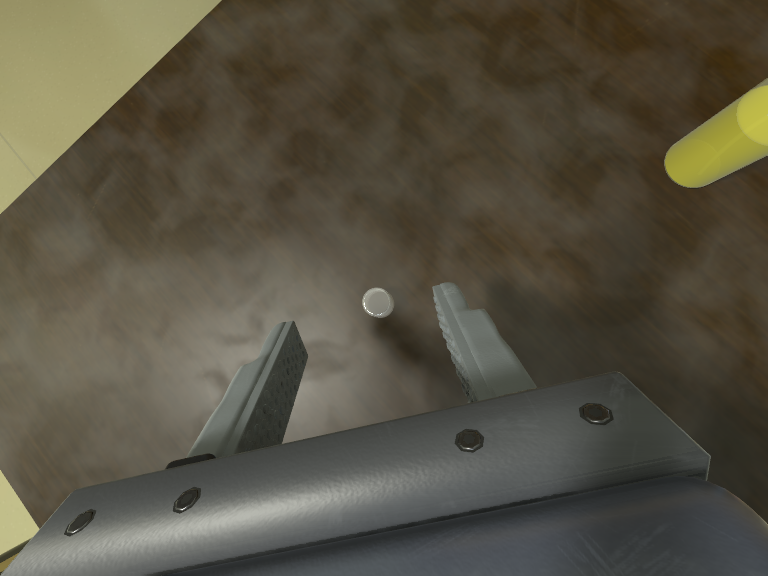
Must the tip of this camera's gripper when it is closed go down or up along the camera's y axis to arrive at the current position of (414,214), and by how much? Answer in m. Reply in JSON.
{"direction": "up", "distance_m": 0.064}

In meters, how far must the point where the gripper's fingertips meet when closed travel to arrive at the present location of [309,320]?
0.084

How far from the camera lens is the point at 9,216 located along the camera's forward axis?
10.24 inches

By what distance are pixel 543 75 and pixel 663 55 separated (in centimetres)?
7.5

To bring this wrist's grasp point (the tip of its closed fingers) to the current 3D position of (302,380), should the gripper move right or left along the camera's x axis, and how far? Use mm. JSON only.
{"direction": "left", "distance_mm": 46}

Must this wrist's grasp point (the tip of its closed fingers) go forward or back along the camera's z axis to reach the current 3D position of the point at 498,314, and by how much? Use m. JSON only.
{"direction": "forward", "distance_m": 0.061}

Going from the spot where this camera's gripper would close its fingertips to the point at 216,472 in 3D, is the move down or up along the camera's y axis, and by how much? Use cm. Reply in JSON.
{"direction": "down", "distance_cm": 1.9}

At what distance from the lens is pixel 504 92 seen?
23.1cm

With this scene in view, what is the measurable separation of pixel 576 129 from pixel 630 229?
7.2cm

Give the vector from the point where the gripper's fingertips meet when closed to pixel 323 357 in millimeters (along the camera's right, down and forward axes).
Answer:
(-32, 30, 69)

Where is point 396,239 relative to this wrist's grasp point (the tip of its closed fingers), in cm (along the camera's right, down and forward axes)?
(1.5, -4.7, 7.2)

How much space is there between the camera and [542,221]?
0.219 m

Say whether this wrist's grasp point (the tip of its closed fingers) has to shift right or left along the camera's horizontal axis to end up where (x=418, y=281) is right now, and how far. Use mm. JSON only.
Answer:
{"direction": "right", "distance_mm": 29}

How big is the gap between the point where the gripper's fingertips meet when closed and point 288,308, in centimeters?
9.4

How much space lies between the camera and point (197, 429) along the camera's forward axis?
228 mm

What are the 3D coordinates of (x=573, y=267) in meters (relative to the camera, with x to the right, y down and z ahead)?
(0.117, -0.013, 0.214)

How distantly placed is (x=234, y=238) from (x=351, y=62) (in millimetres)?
149

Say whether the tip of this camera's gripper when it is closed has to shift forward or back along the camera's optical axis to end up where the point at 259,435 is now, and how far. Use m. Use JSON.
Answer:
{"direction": "back", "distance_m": 0.054}

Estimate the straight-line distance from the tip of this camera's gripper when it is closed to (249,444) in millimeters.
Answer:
72

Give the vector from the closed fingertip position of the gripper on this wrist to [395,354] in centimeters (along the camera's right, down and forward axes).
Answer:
(1.4, 2.7, 6.5)
